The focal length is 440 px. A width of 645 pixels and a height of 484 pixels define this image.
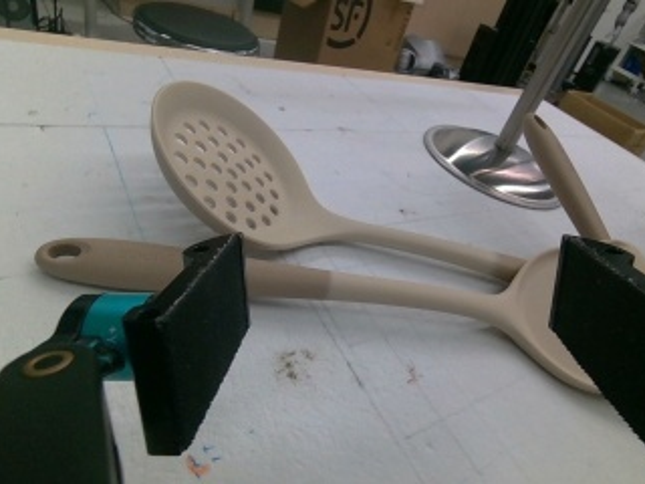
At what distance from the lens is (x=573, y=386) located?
0.22 metres

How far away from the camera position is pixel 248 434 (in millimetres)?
163

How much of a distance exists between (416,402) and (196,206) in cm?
13.1

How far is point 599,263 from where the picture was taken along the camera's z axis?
83 millimetres

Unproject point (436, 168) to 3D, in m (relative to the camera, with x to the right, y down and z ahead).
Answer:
(0.101, -0.065, 0.379)

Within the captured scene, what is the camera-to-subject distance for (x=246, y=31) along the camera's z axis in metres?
1.22

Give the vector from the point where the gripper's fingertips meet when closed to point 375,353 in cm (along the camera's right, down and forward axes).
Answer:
(0.6, 4.5, 9.3)

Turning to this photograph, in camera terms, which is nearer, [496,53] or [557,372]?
[557,372]

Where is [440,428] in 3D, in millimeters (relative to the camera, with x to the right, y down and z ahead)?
(50, 80, 182)

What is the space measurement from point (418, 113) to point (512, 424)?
360mm

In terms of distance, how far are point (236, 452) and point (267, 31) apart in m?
2.33

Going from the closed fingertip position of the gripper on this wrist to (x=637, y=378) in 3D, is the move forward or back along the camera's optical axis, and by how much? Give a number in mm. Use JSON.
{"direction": "back", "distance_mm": 41}

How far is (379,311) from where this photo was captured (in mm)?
227

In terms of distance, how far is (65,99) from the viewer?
0.31 metres

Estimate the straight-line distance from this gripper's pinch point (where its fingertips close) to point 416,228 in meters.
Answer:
0.19

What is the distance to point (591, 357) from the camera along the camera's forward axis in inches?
3.32

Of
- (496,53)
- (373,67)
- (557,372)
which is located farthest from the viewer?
(496,53)

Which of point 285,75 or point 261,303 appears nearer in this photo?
point 261,303

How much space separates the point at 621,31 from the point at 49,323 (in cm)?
485.5

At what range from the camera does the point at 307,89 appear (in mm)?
440

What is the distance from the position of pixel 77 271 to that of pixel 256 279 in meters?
0.07

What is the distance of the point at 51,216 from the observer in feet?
0.73

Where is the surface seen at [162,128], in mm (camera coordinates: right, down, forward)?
(-74, -53, 210)

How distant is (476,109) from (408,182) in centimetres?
27.0

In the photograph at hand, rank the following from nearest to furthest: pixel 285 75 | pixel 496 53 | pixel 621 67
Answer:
pixel 285 75 → pixel 496 53 → pixel 621 67

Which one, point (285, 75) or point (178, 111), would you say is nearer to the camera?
point (178, 111)

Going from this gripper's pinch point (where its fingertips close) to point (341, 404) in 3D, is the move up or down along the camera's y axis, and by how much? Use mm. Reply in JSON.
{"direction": "down", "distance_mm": 60}
